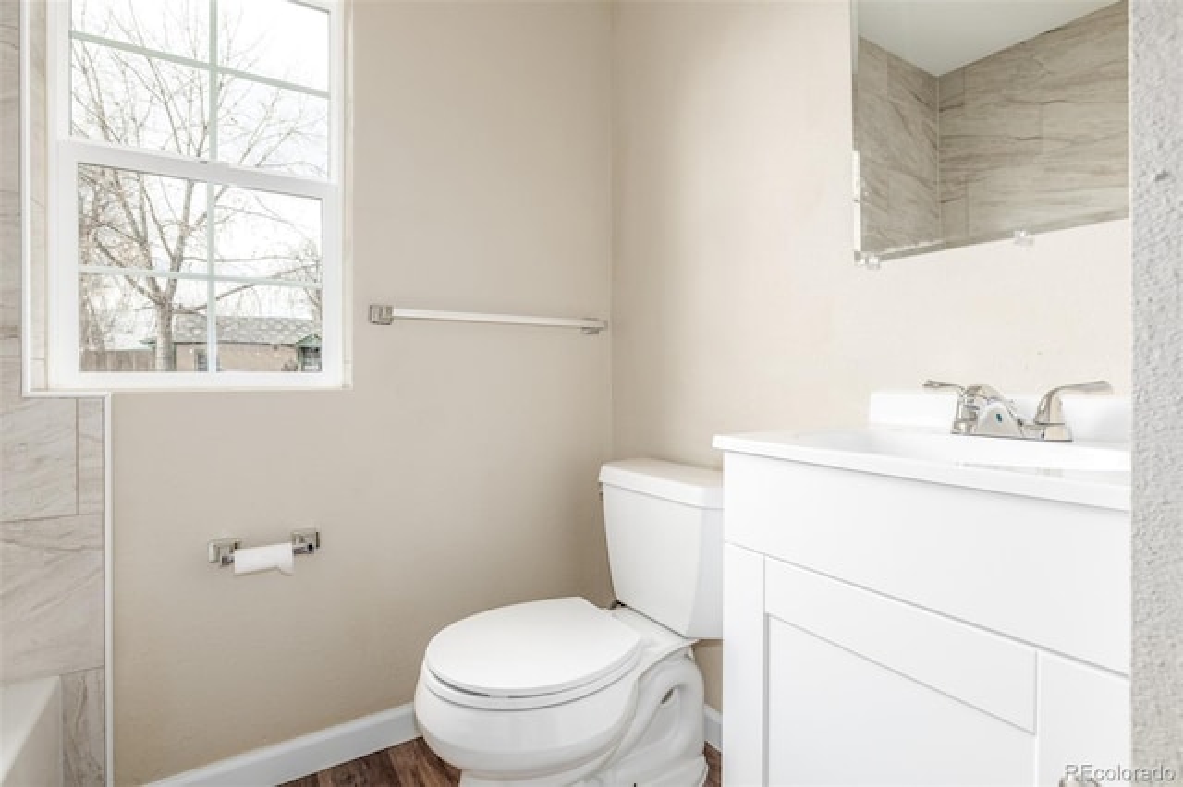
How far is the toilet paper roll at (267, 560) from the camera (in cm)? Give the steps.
Edges: (233, 559), (294, 558)
True size ≈ 14.2 cm
Size in pixels = √((294 − 233)² + (559 − 558)²) = 61 px
Focal length ≈ 610 px
Distance = focal length × true size / size in pixels = 610 × 14.2 / 61 = 142.0 cm
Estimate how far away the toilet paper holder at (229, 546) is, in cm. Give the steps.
Edges: (207, 554), (321, 541)
True size ≈ 26.3 cm
Size in pixels = √((321 − 207)² + (554 − 541)²) = 115 px
Distance = focal length × true size / size in pixels = 610 × 26.3 / 115 = 139.5 cm
